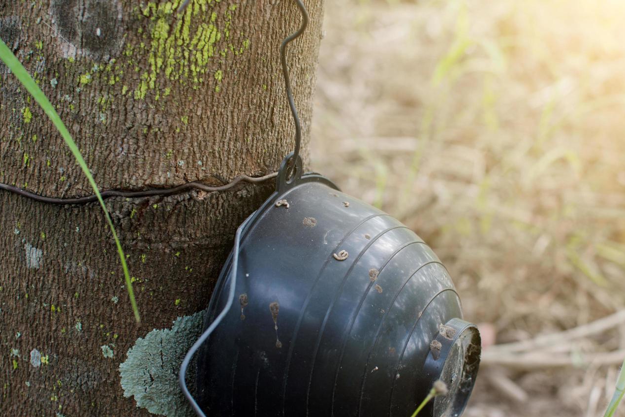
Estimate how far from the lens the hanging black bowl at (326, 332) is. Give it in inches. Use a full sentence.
In camera coordinates, the hanging black bowl at (326, 332) has a depth of 16.6in.
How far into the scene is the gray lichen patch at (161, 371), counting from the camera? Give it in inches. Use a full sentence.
The gray lichen patch at (161, 371) appears at a camera distance of 18.2in.
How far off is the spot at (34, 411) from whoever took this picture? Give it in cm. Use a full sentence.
From the viewpoint of this photo, the spot at (34, 411) is 47.2cm away.
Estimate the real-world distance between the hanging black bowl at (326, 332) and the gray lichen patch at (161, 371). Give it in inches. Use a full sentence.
A straight line from the hanging black bowl at (326, 332) to the gray lichen patch at (161, 371) would be 3.7in long.
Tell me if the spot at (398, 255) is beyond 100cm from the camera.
No
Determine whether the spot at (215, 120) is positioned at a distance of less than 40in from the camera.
Yes
